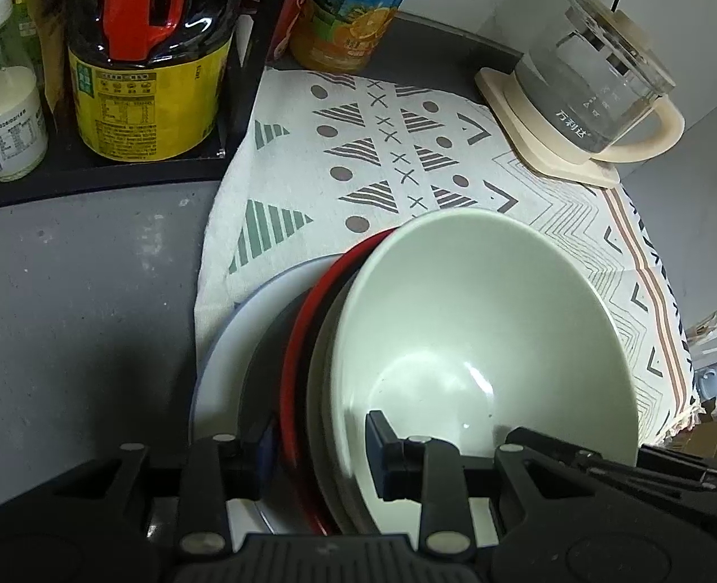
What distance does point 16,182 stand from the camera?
0.201 m

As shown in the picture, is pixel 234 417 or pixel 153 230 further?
pixel 153 230

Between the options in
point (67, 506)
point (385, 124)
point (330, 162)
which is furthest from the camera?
point (385, 124)

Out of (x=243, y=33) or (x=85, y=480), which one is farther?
(x=243, y=33)

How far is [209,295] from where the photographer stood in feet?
0.738

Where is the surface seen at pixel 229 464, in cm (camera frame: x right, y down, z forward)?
(-3.2, 4.2, 9.4)

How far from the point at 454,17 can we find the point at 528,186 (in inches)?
9.21

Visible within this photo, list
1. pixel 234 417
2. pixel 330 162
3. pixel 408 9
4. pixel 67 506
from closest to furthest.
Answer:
pixel 67 506, pixel 234 417, pixel 330 162, pixel 408 9

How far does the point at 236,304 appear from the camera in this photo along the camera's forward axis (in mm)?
241

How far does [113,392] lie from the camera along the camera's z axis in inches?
7.87

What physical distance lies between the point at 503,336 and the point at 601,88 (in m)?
0.336

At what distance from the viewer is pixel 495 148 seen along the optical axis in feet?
1.378

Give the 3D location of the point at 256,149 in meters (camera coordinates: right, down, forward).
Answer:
(-0.076, -0.109, 0.299)

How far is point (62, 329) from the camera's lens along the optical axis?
0.200 m

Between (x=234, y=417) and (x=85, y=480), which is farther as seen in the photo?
(x=234, y=417)

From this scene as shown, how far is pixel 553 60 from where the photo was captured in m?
0.373

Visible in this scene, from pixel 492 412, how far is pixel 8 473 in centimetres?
26.7

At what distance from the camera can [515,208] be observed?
0.399 metres

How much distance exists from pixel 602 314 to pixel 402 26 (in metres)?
0.399

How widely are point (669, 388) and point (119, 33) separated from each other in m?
0.635

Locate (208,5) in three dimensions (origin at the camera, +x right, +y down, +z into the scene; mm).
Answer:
(-75, -153, 173)

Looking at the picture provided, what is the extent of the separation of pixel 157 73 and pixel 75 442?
203mm

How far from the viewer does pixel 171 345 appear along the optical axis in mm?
224
